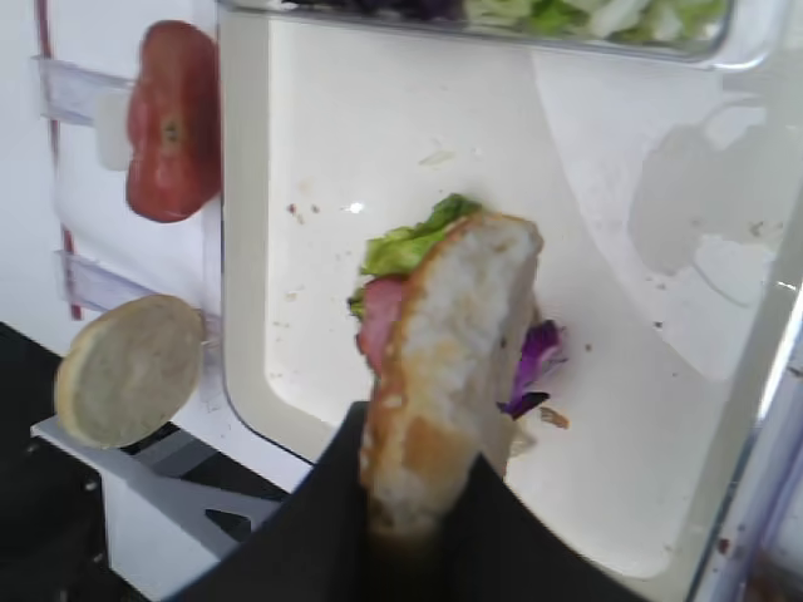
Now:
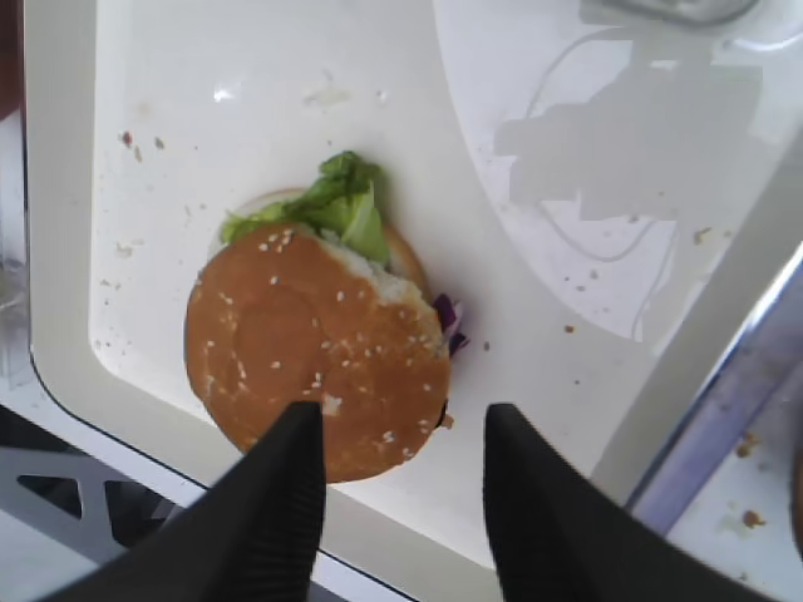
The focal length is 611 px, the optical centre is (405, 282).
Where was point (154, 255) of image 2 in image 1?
[313, 297]
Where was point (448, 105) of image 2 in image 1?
[530, 149]
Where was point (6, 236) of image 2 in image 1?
[208, 296]
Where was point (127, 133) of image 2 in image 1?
[292, 205]
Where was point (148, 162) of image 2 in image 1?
[308, 224]
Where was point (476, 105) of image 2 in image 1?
[551, 146]
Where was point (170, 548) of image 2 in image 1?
on the gripper
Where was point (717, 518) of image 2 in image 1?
out of view
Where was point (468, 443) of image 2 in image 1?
[579, 439]
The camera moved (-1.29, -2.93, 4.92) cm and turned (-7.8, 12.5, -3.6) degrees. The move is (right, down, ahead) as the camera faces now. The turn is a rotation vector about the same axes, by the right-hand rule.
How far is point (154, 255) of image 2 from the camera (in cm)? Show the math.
In image 1: (313, 297)
Lens distortion: small
Corrected for the turn = (313, 297) rotated by (7.8, -12.5, 3.6) degrees = (170, 201)
Parallax in y = 201 - 255 = -54 px
Pixels from centre = 201 - 282 = -81 px
Depth = (focal length * move down - pixels from centre * move ahead) / parallax = (611 * (-2.93) - (-81) * 4.92) / (-54) = (-1790.23 - (-398.52)) / (-54) = -1391.71 / (-54) = 25.8 cm
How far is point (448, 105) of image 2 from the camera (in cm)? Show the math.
In image 1: (530, 149)
Lens distortion: small
Corrected for the turn = (530, 149) rotated by (7.8, -12.5, 3.6) degrees = (408, 67)
Parallax in x = 408 - 448 = -40 px
Pixels from centre = 408 - 405 = 3 px
Depth = (focal length * move right - pixels from centre * move ahead) / parallax = (611 * (-1.29) - 3 * 4.92) / (-40) = (-788.19 - 14.76) / (-40) = -802.95 / (-40) = 20.1 cm
